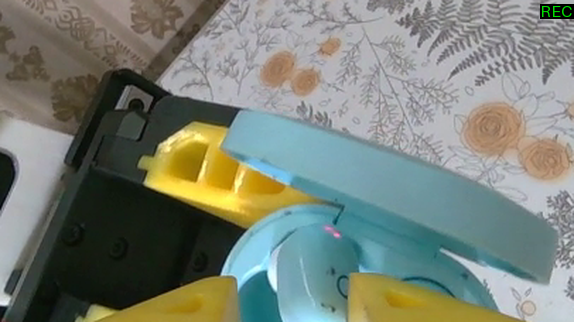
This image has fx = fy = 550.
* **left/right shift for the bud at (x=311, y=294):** 0.3 cm right
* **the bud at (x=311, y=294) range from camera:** 9.9 cm
